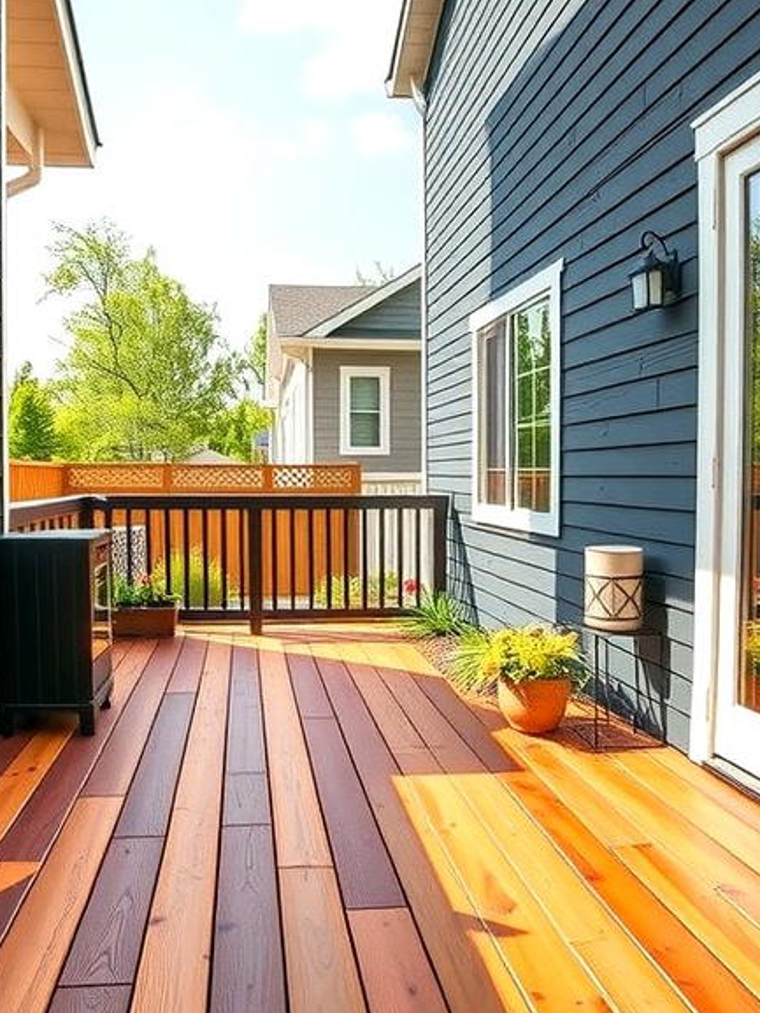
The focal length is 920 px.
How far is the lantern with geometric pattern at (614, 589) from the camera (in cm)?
353.9
